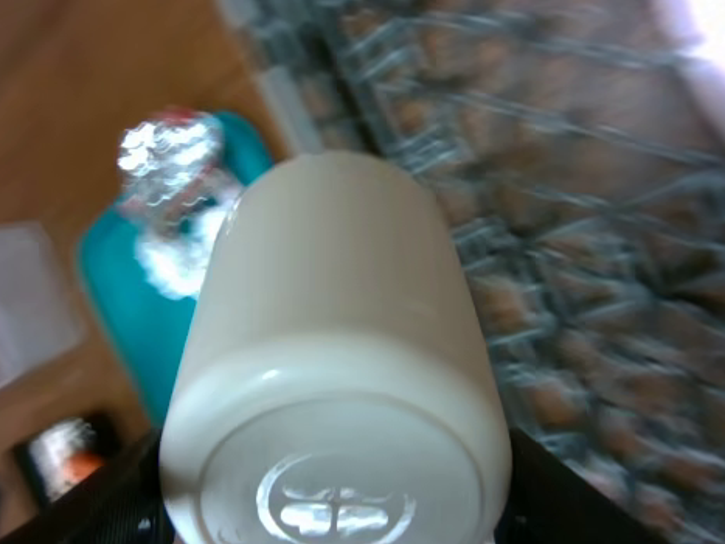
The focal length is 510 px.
<question>Taking 60cm as the threshold, is the point at (454, 19) beyond it from the camera?</question>
<answer>no</answer>
<question>nearer the camera? the point at (90, 247) or the point at (278, 143)</question>
<answer>the point at (278, 143)</answer>
<question>Estimate the true distance between the point at (596, 275) and the point at (278, 143). Use cm.</question>
<answer>approximately 25cm</answer>
<question>What's the 3D distance the point at (90, 247) to the point at (336, 283)? Use cm.</question>
<answer>approximately 55cm</answer>
<question>Give the range difference of the point at (596, 275) relative to the point at (336, 283). Use cm.</question>
<answer>approximately 21cm</answer>
<question>Please compute the straight-line distance between the point at (454, 19) and the point at (407, 408). Use cm.</question>
<answer>approximately 29cm</answer>
